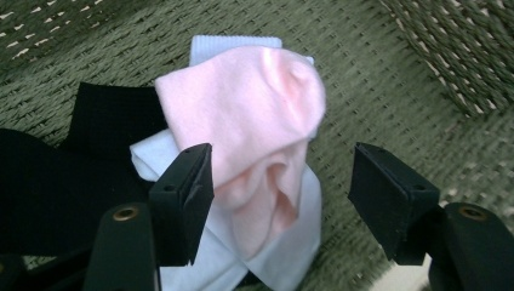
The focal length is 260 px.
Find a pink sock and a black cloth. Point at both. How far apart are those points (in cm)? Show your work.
Pink sock: pixel (243, 101), depth ≈ 14.6 cm
Black cloth: pixel (64, 183), depth ≈ 16.5 cm
Gap in the image plane ≈ 12.3 cm
Depth gap = 16.5 - 14.6 = 1.9 cm
Straight-line distance = √(gap in the image plane² + depth gap²) = √(12.3² + 1.9²) = 12.4 cm
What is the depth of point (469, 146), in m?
0.194
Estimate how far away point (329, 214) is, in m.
0.207
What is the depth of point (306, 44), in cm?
22.9
